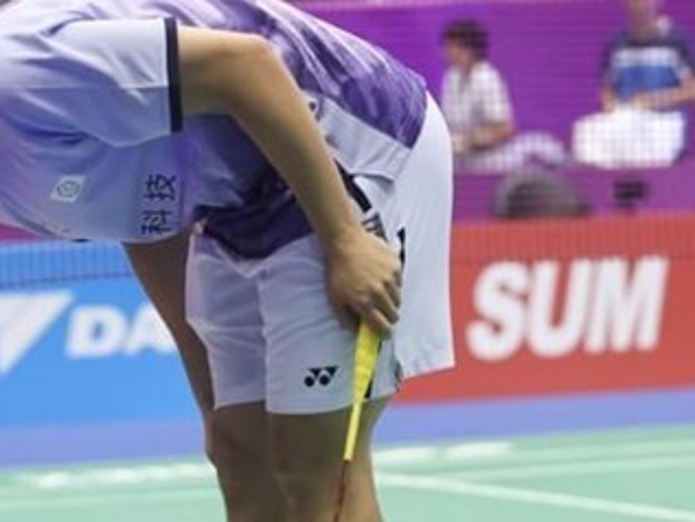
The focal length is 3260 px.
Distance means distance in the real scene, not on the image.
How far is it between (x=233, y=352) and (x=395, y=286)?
457 millimetres

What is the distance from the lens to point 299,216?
6.29 meters

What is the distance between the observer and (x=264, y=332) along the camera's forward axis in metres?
6.45

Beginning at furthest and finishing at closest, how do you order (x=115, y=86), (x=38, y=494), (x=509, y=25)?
(x=509, y=25) > (x=38, y=494) > (x=115, y=86)

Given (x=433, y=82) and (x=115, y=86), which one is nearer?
(x=115, y=86)

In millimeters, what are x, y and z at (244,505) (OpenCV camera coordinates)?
(-210, 499, 6653)

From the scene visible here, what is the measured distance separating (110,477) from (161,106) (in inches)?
312

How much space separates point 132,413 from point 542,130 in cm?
238

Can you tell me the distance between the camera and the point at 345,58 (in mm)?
6426

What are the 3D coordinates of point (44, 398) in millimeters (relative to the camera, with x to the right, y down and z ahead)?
(-1428, 648, 15428)

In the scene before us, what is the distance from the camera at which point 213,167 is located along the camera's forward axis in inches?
247

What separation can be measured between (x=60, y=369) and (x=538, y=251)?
2.38 m

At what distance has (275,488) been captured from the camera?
6628 millimetres

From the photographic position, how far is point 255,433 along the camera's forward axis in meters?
6.61

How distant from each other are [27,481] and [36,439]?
1388 millimetres

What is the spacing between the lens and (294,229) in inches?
248

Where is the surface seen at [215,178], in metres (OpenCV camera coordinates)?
(-0.25, -0.16, 6.30)

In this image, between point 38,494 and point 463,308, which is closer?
point 38,494

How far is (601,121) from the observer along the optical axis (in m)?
15.3

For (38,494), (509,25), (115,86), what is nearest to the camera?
(115,86)

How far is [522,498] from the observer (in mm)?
12876

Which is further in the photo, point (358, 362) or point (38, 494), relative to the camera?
point (38, 494)

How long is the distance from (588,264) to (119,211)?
32.5 ft
